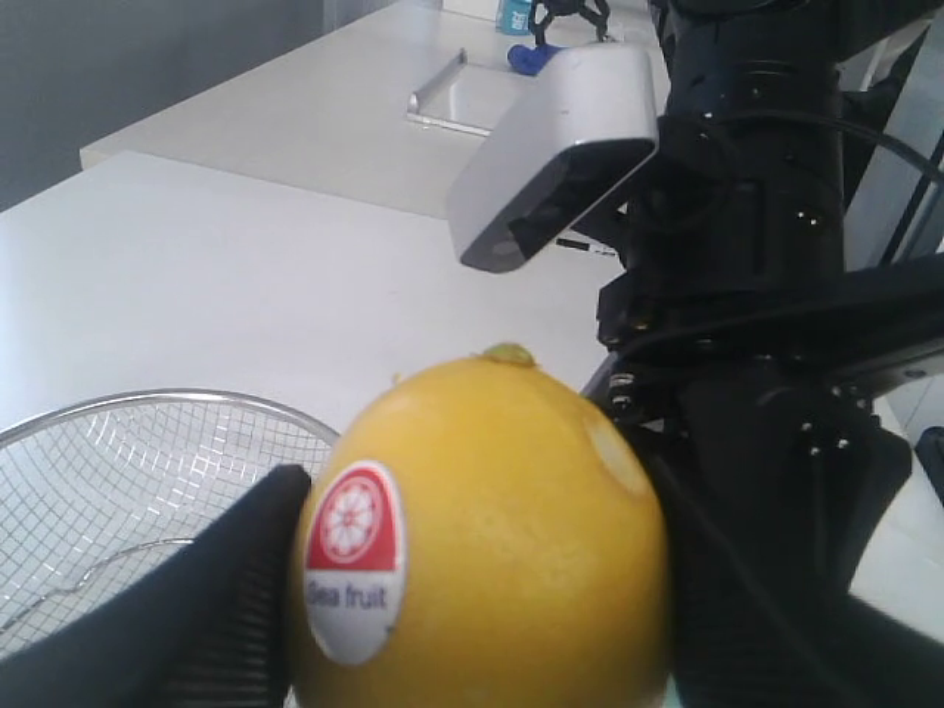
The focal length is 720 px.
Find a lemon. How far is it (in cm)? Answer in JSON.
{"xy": [502, 516], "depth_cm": 8.4}
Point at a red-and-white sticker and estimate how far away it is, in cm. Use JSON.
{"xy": [356, 567], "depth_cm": 8.4}
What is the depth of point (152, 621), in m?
0.073
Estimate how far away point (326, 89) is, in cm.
116.4
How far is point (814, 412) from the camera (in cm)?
15.0
